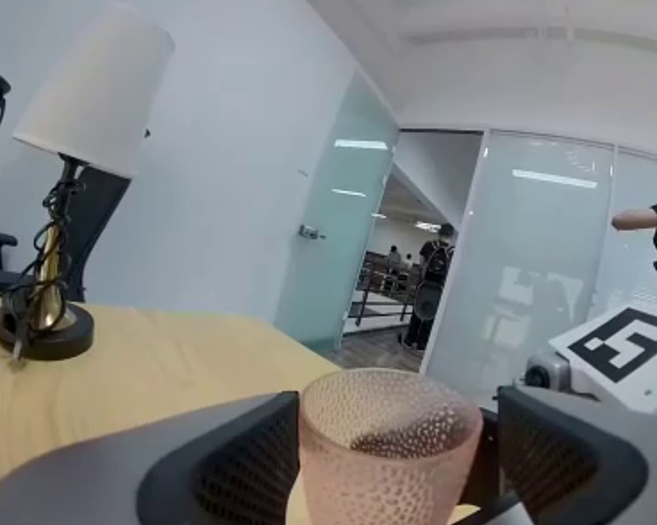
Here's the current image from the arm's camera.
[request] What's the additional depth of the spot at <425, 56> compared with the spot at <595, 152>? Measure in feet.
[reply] about 3.2 feet
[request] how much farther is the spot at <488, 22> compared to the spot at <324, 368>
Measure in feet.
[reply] about 4.0 feet
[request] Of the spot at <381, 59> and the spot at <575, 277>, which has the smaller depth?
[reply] the spot at <575, 277>
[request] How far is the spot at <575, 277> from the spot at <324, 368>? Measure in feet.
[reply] about 6.5 feet
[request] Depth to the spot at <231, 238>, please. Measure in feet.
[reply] about 5.3 feet
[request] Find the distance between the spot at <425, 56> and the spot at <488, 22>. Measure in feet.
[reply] about 2.4 feet
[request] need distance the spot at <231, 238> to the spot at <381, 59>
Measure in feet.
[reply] about 7.0 feet
